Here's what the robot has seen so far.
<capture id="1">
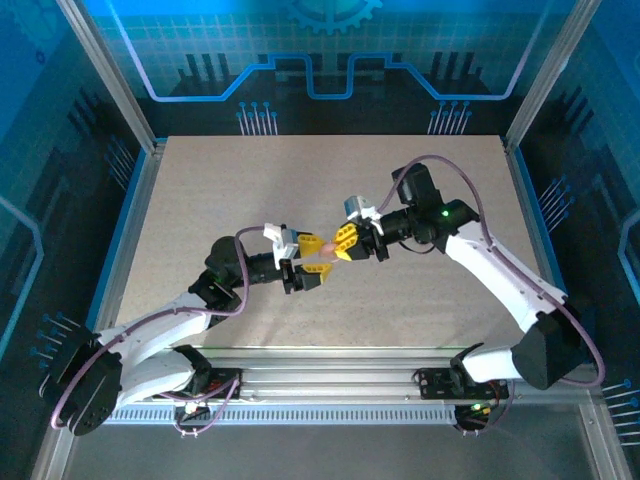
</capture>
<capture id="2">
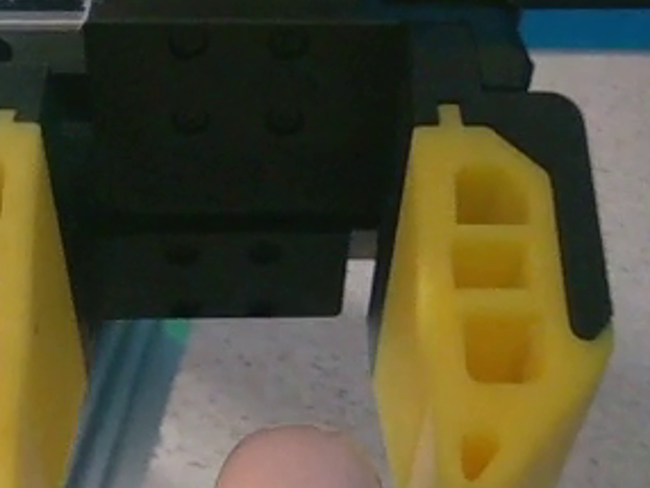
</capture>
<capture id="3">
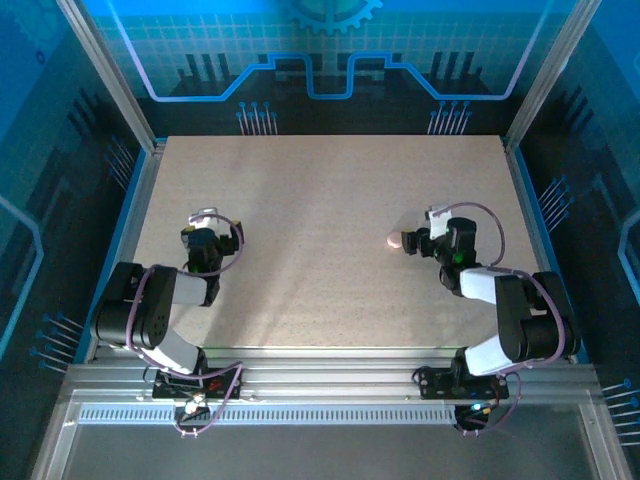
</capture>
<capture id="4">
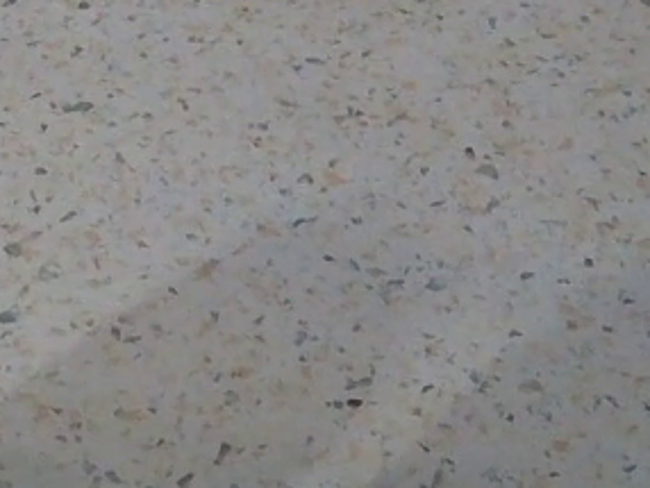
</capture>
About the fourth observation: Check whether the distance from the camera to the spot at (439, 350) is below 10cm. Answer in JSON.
{"estimate": false}

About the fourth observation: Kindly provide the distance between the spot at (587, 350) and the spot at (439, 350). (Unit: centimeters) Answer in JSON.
{"estimate_cm": 3.1}

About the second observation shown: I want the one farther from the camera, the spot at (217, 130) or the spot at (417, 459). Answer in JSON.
{"estimate": "spot at (217, 130)"}

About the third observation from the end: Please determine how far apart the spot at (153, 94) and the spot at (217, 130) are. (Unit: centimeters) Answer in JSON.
{"estimate_cm": 1.3}

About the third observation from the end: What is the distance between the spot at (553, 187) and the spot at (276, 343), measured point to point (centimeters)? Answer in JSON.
{"estimate_cm": 35.7}

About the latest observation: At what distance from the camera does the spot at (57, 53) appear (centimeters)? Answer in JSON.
{"estimate_cm": 23.1}

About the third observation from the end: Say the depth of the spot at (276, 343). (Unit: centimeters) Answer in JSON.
{"estimate_cm": 47.6}

